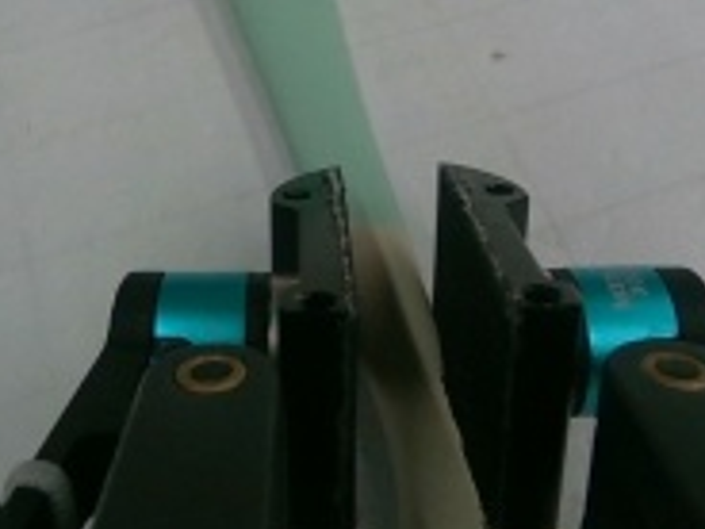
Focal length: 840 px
Q: Please give distance of the point at (561,17) from the point at (431,507).
A) 83 millimetres
B) 13 millimetres
C) 25 millimetres
D) 45 millimetres
A: A)
Q: So how far away from us is the point at (300,408) in this picture?
A) 46 millimetres
B) 74 millimetres
C) 120 millimetres
A: B)
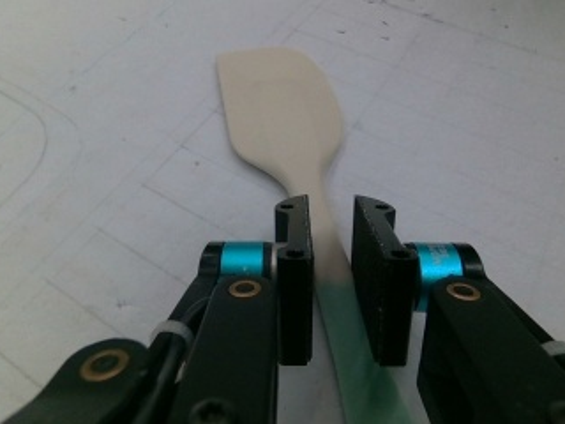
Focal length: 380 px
Q: Please give distance of the spatula seen at (283,113) from the point at (433,405).
A) 73 millimetres
B) 106 millimetres
A: B)
Q: So how far away from us is the spatula seen at (283,113) in this picture?
A) 85 millimetres
B) 142 millimetres
C) 239 millimetres
A: B)
